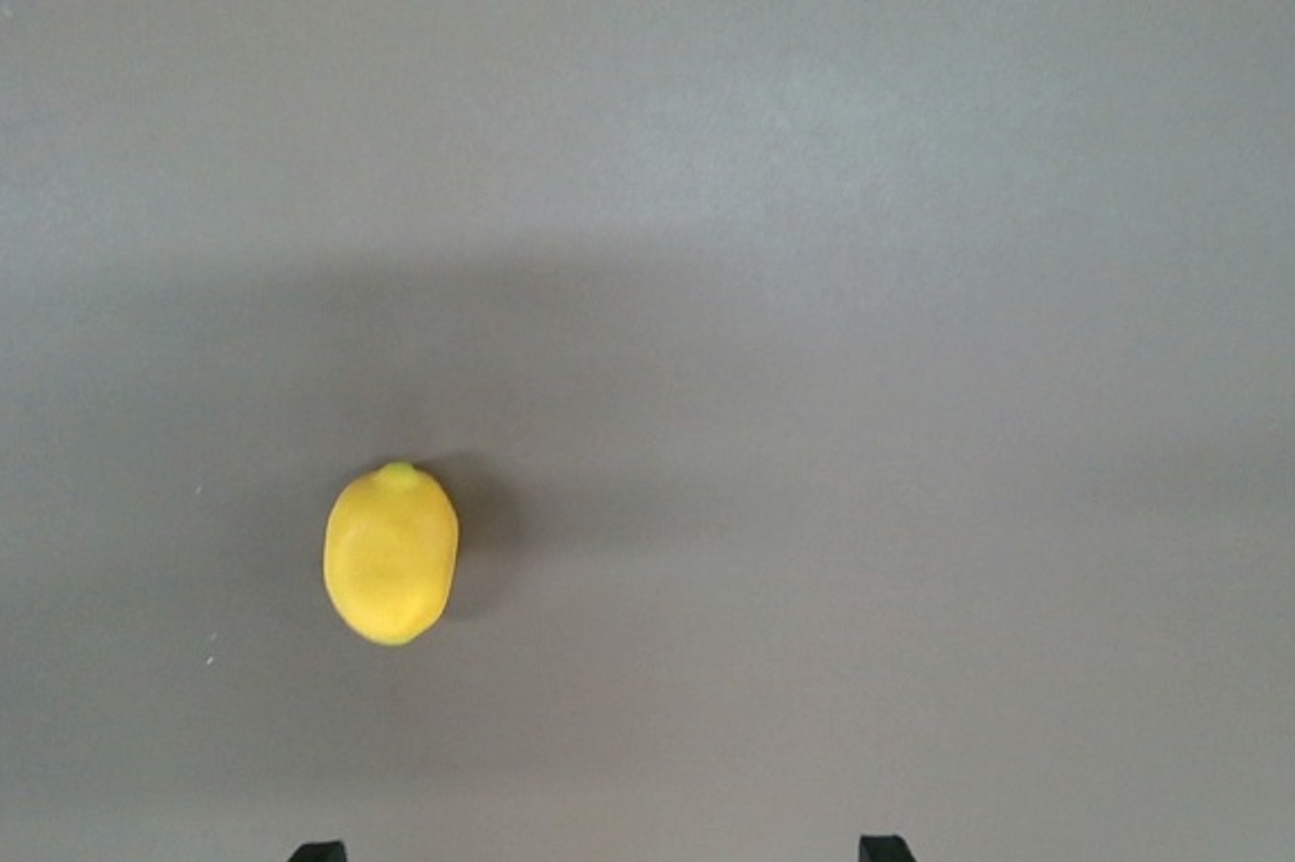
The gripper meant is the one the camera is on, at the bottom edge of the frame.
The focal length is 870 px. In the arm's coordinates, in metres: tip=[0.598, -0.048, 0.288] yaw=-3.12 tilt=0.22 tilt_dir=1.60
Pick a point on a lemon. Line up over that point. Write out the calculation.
Lemon: pixel (391, 554)
Spot straight below the gripper: (632, 466)
Offset right in the picture ≈ -0.112 m
Offset up in the picture ≈ -0.028 m
Picture right, in the arm's axes = (cos(yaw), sin(yaw)) = (cos(-3.12), sin(-3.12)) = (-1.000, -0.022)
Picture up, in the arm's axes = (-sin(yaw), cos(yaw)) = (0.022, -1.000)
Move = offset right · picture right + offset up · picture up = -0.112 · (-1.000, -0.022) + (-0.028) · (0.022, -1.000) = (0.111, 0.030) m
Target = tip + move = (0.598, -0.048) + (0.111, 0.030) = (0.709, -0.018) m
Distance to move = √(0.111² + 0.030²) = 0.115 m
Lined up to begin with (within 0.02 m)? 0.115 ≥ 0.02, so no
